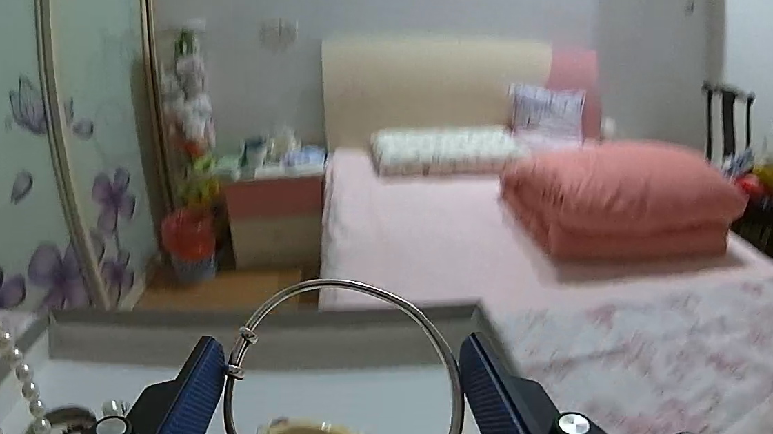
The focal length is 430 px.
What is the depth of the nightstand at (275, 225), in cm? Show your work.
Real size ≈ 46.1 cm
Edge pixels: (273, 168), (277, 267)
Size in the image = √((277 − 273)² + (267 − 168)²) = 99 px
Depth = focal length × real size / size in the image = 430 × 46.1 / 99 = 200.2 cm
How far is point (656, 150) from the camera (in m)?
1.040
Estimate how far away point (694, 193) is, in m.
0.871
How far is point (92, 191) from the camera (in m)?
1.436
